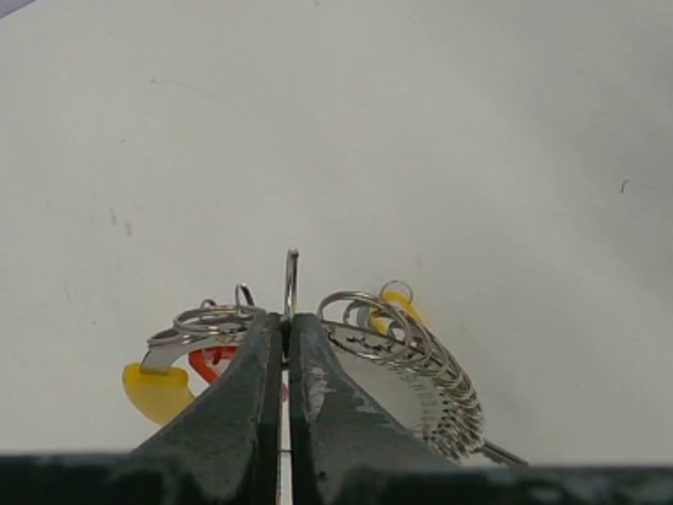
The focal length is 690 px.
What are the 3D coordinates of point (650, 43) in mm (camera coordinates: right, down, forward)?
(194, -130, 433)

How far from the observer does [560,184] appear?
0.399 m

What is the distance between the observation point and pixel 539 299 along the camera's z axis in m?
0.370

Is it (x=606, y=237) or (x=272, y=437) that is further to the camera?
(x=606, y=237)

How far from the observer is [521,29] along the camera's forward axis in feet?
1.489

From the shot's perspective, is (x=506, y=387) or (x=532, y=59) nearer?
(x=506, y=387)

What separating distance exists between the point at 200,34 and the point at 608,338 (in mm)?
344

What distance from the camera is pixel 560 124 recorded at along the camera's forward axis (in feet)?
1.367

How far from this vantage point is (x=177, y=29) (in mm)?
505

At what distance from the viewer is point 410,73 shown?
0.452 m

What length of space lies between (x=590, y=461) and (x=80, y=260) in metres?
0.311

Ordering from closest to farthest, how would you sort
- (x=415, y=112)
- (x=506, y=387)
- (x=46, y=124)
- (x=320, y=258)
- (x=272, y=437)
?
(x=272, y=437) → (x=506, y=387) → (x=320, y=258) → (x=415, y=112) → (x=46, y=124)

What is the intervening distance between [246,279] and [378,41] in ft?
0.625

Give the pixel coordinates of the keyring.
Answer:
(410, 355)

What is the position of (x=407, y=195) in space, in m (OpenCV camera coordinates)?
(0.041, -0.034, 0.411)

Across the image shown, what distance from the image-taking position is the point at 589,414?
341mm

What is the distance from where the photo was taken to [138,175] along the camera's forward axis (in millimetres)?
450

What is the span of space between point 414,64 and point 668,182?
0.170m
